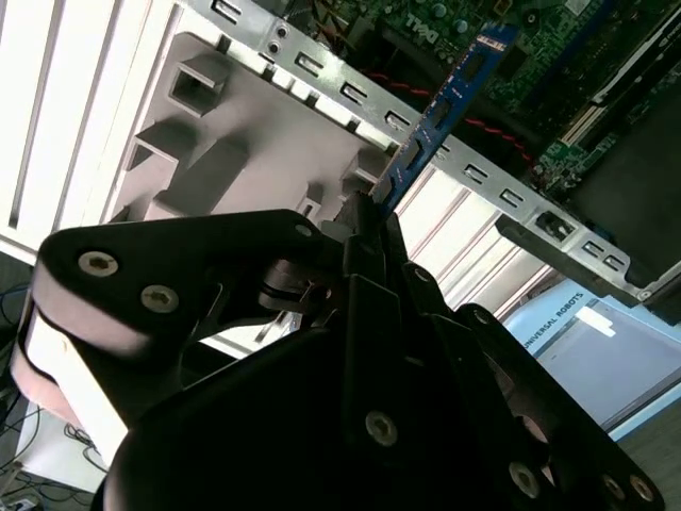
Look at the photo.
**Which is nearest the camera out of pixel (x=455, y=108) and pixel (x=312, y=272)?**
pixel (x=312, y=272)

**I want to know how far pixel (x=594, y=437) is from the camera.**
9.5 cm

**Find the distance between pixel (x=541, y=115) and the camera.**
29.2 cm

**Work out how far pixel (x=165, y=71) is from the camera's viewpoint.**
33.3 cm

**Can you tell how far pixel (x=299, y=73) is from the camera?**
17.5 cm

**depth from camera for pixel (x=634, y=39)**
24.1 cm

